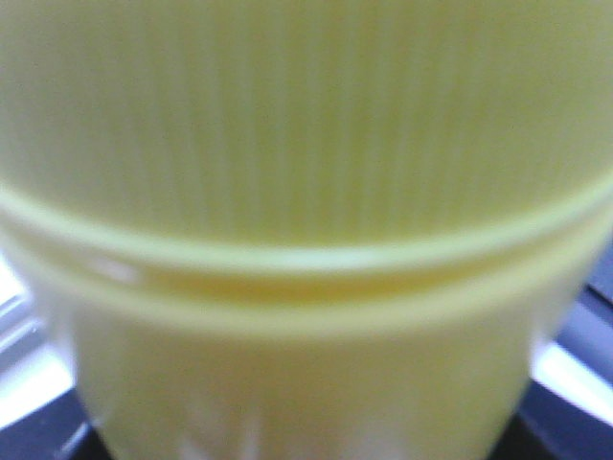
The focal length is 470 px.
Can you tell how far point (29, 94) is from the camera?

8 inches

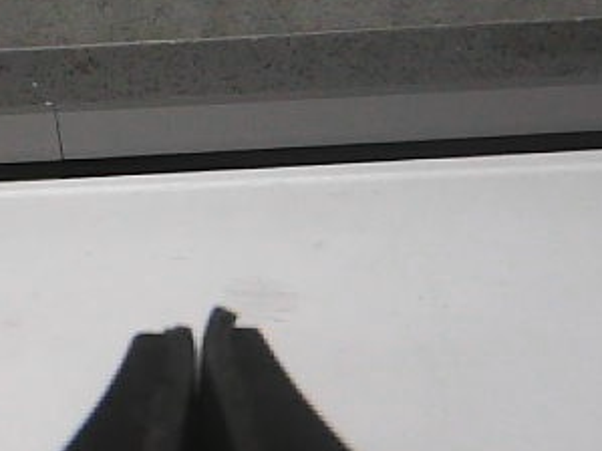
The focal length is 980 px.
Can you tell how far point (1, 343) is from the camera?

20 inches

